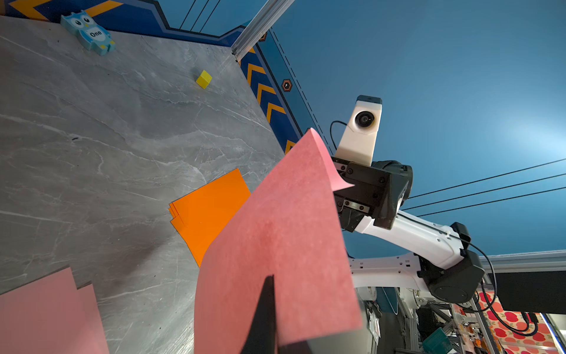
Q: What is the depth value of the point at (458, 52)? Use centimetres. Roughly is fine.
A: ~51 centimetres
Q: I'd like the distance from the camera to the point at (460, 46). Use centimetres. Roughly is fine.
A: ~51 centimetres
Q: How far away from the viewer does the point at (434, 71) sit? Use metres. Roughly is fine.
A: ~0.55 metres
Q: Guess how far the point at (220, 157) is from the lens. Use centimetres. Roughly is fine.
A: ~55 centimetres
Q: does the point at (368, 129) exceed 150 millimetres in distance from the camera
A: yes
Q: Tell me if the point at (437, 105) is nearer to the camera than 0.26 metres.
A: no
